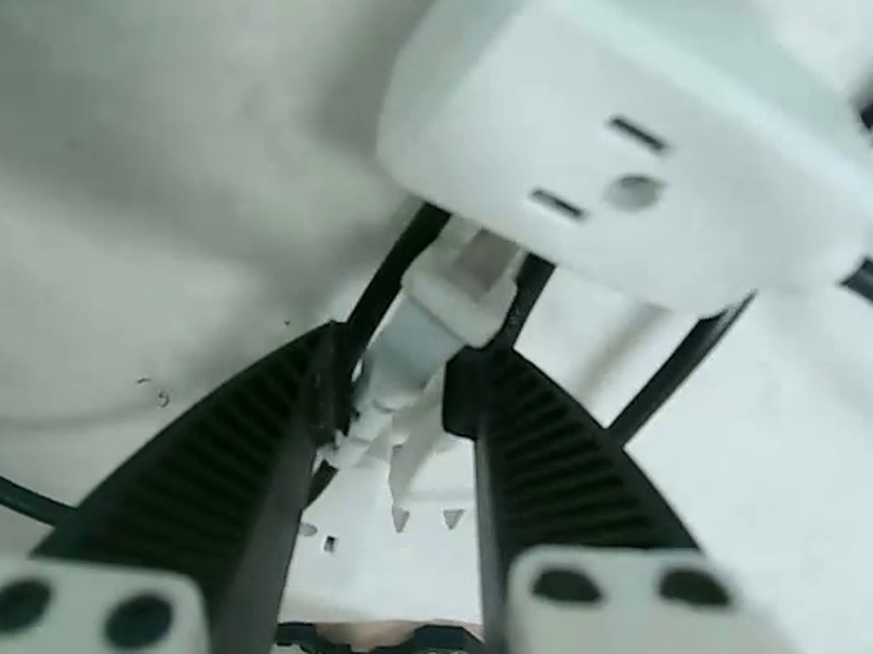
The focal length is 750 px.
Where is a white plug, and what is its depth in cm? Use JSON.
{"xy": [585, 105], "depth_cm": 7.6}
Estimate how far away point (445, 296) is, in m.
0.115
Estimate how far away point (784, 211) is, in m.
0.083
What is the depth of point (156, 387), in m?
0.156
